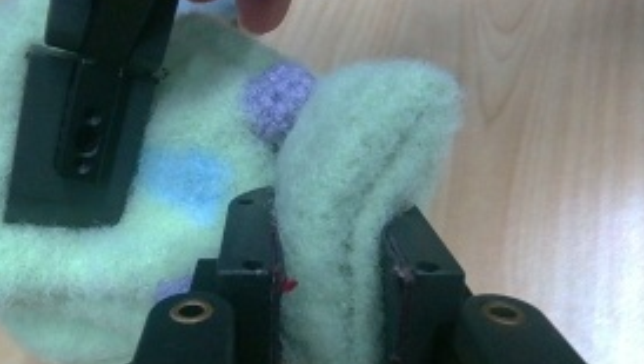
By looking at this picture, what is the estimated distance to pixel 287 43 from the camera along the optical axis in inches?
9.79

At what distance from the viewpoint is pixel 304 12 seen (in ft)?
0.844

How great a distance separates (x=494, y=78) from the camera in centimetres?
21.6

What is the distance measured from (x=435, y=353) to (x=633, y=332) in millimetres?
112

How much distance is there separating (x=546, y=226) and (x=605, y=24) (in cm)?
9.5

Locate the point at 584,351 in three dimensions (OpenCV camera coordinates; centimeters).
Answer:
(7.9, 5.1, 15.9)

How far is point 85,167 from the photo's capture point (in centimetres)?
10.7

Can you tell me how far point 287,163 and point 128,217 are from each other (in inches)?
1.48

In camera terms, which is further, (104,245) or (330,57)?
(330,57)

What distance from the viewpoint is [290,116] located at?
109mm

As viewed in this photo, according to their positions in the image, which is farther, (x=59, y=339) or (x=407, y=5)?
(x=407, y=5)

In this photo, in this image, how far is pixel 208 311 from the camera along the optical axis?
6.9 cm

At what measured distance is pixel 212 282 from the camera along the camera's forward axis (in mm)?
82

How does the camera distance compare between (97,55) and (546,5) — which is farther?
(546,5)

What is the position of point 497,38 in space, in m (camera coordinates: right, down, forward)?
(0.073, -0.060, 0.227)

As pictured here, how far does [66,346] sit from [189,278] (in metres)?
0.052

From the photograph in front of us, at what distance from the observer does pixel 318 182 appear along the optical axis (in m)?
0.089

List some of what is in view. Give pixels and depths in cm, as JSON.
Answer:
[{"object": "sock", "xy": [125, 217], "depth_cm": 10.6}]
